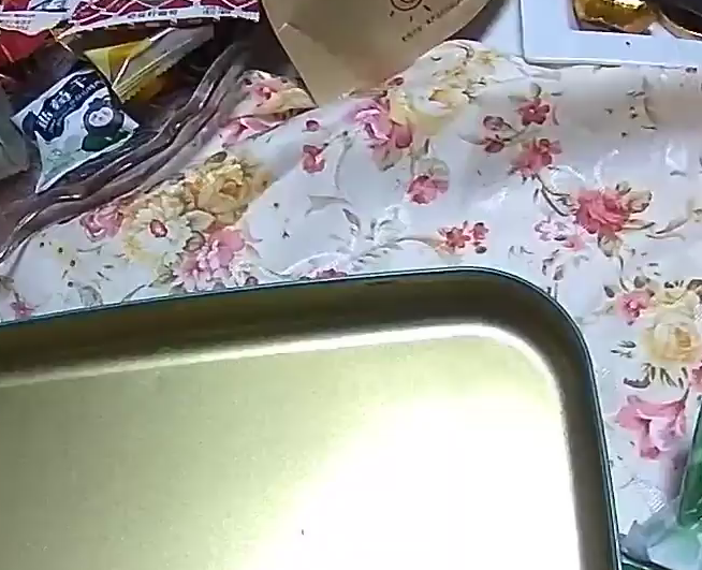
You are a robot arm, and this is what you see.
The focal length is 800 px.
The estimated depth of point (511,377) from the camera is 271 mm.
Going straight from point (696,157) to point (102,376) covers 253 mm.
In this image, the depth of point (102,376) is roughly 294 mm.
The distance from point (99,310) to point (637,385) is 191 mm.
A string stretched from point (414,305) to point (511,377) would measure 41 mm.
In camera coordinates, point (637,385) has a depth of 267 mm.
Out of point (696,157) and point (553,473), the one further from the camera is point (696,157).
